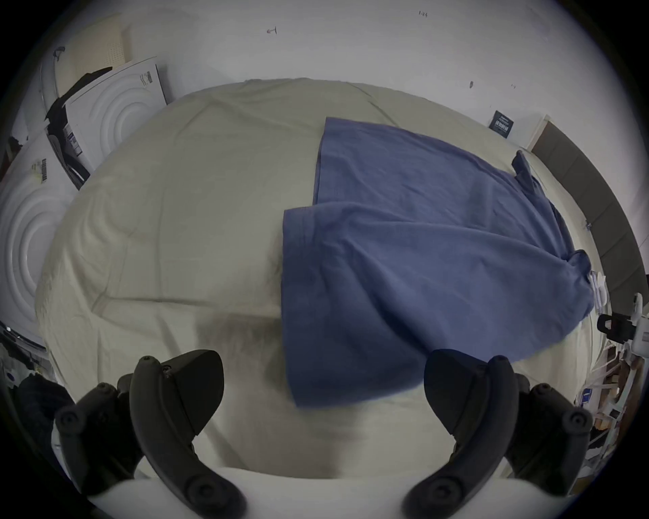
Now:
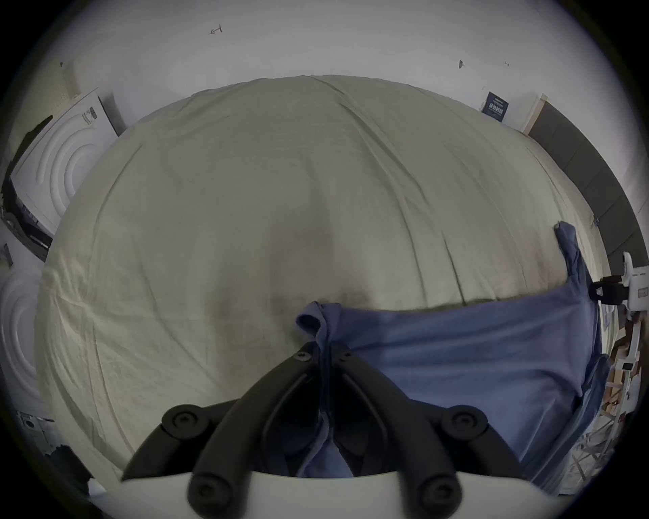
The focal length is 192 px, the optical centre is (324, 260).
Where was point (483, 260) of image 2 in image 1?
[456, 179]
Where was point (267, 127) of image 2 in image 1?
[321, 105]
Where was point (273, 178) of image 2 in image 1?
[330, 125]
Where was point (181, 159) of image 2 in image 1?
[258, 111]
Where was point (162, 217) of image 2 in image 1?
[252, 132]
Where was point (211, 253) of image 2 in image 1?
[295, 144]
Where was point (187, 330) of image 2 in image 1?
[274, 170]
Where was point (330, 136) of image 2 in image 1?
[363, 114]
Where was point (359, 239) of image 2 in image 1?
[379, 151]
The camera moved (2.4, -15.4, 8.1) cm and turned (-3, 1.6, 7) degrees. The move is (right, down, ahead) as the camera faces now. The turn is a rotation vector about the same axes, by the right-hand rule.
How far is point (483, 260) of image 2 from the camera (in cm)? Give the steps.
Same point in image 1: (456, 179)
Lens distortion: too large to triangulate
Depth by eye: about 13.9 cm
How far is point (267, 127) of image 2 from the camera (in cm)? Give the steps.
Same point in image 1: (321, 105)
Lens distortion: too large to triangulate
Depth by eye: about 22.0 cm
